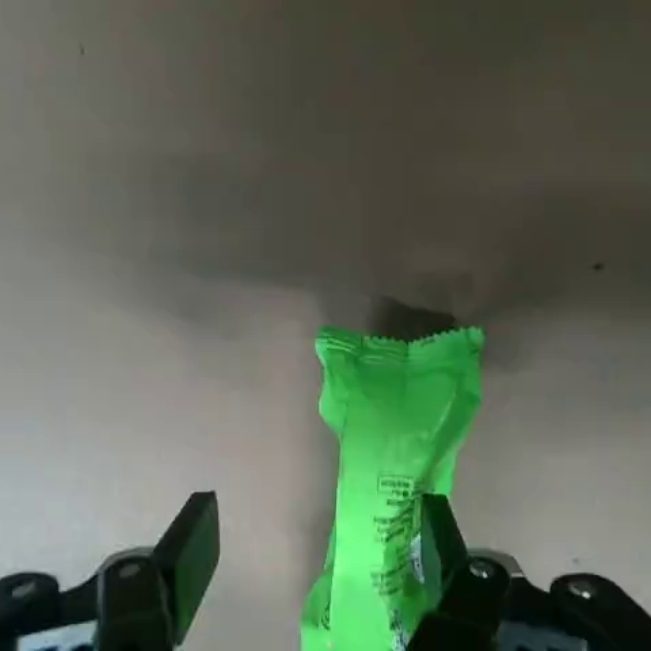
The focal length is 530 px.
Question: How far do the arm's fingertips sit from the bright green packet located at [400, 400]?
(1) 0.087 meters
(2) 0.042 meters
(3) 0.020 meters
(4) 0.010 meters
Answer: 2

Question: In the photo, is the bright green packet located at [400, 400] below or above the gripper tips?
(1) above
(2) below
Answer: 1

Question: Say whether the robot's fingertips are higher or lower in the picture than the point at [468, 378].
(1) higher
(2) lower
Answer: 2

